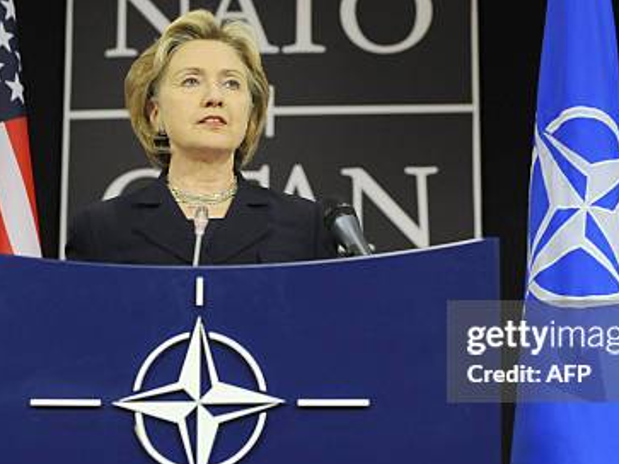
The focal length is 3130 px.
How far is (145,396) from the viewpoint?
3.73m

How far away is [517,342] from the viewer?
857 cm

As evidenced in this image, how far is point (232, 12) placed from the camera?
30.0 feet

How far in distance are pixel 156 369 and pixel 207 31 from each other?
5.23 ft

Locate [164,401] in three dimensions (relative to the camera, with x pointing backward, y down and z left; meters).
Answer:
(-3.73, 0.20, 0.17)

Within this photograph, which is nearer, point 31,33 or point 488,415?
point 488,415

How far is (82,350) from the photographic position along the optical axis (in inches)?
148

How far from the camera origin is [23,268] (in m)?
3.81

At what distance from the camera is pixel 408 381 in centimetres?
374

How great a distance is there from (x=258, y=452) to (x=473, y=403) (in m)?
0.27

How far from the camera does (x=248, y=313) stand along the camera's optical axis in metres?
3.76

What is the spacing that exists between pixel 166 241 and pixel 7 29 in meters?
3.64

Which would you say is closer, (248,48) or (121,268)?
(121,268)

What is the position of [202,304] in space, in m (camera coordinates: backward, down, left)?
(-3.76, 0.09, 0.13)

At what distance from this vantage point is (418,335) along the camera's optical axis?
3776 mm

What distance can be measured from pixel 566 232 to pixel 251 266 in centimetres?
330

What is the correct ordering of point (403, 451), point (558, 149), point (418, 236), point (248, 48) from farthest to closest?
point (418, 236) > point (558, 149) > point (248, 48) > point (403, 451)

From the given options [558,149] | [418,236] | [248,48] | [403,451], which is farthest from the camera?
[418,236]

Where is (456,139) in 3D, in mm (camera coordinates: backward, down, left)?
(-8956, -266, -419)

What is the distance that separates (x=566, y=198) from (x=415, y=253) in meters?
3.31

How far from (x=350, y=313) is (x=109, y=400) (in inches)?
12.2

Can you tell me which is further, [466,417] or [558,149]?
[558,149]

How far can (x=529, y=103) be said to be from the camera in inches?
357
